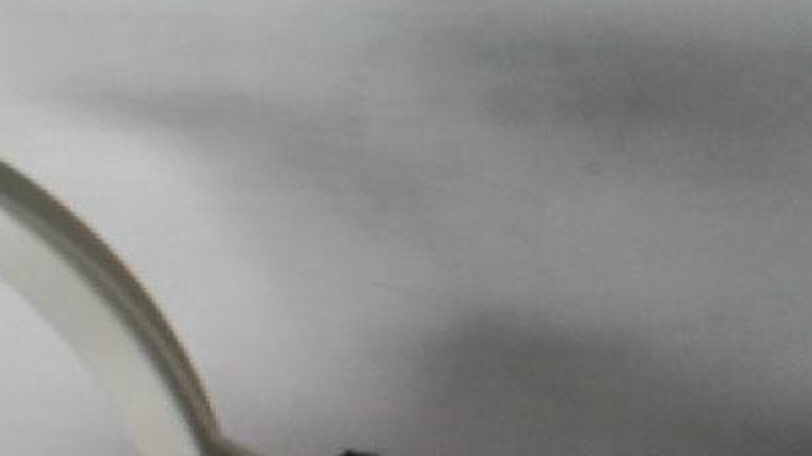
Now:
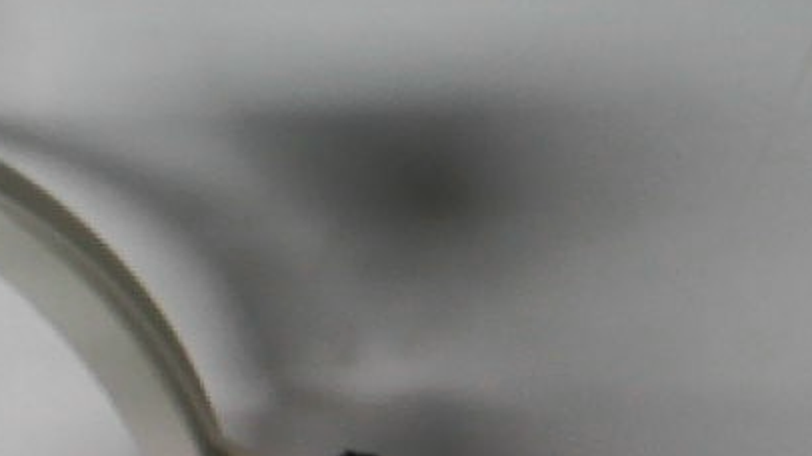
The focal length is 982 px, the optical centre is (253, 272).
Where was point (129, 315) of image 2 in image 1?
moved
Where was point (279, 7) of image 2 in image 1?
out of view
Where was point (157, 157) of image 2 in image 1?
out of view
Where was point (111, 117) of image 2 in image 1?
out of view
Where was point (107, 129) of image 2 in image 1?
out of view
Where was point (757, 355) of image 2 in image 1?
out of view
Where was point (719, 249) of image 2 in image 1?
out of view
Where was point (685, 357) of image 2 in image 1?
out of view
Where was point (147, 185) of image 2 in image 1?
out of view
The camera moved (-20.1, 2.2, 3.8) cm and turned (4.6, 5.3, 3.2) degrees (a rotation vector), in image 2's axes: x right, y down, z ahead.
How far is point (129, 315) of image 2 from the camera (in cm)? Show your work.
Same point in image 1: it moved, so can't triangulate
Estimated depth ≈ 9.8 cm
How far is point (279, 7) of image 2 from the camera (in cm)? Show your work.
Same point in image 1: out of view, so can't triangulate
Estimated depth ≈ 14.5 cm
